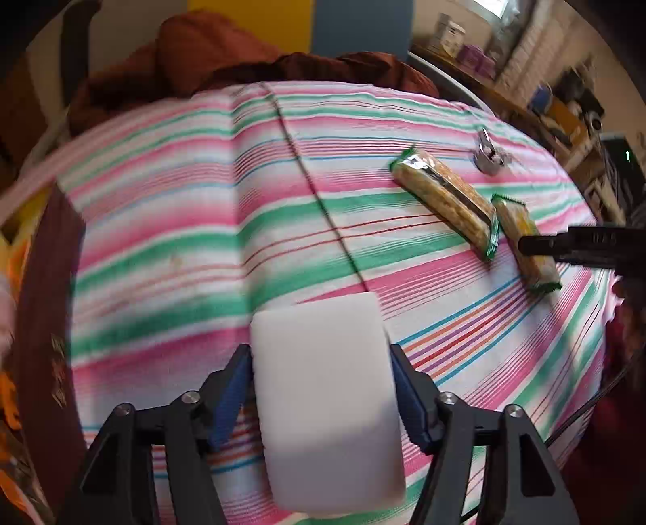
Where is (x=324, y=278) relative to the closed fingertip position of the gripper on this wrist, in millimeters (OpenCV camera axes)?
(4, -36, 4)

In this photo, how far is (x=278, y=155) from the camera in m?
0.174

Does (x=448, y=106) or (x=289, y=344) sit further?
(x=448, y=106)

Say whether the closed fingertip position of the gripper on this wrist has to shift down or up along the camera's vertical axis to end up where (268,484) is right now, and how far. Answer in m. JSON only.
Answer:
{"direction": "down", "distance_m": 0.062}

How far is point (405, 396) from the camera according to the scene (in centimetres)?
8.5

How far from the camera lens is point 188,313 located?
11.8 centimetres

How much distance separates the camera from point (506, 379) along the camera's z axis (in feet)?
0.395

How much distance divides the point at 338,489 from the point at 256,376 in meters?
0.061

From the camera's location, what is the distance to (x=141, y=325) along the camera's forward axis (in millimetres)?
109

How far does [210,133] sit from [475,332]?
0.272 meters

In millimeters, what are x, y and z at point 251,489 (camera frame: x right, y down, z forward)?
(-32, 100, 84)

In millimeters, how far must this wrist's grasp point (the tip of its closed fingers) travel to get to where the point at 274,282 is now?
41

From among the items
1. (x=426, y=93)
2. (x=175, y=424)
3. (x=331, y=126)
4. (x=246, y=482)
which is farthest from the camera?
(x=426, y=93)

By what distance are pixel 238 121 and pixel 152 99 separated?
20.0 cm

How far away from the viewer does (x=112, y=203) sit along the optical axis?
0.459ft

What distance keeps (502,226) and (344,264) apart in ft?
0.560

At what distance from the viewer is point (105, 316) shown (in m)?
0.107

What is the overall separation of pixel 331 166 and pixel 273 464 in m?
0.191

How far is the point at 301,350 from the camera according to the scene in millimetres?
101

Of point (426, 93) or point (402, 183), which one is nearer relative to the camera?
point (402, 183)

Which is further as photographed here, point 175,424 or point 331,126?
point 331,126

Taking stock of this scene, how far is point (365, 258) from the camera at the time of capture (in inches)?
5.66

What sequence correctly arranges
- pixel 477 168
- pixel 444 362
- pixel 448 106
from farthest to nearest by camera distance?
pixel 448 106, pixel 477 168, pixel 444 362

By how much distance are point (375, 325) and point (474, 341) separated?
78 mm

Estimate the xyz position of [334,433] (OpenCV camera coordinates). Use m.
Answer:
(0.007, 0.060, 0.085)

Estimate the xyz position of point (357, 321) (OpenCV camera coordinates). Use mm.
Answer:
(18, 18, 107)

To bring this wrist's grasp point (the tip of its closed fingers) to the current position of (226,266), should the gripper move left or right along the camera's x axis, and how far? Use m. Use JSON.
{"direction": "left", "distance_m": 0.053}
